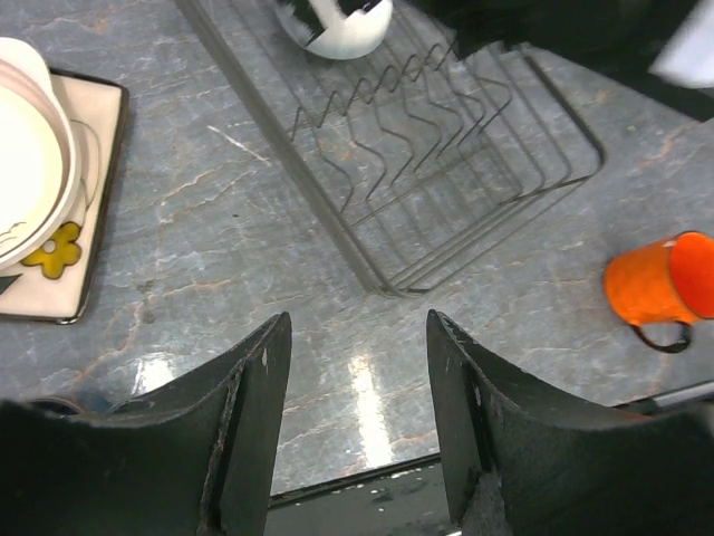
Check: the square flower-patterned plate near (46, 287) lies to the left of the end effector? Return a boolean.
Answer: true
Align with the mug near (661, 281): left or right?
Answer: right
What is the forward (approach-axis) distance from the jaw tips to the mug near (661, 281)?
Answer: 17.6 cm
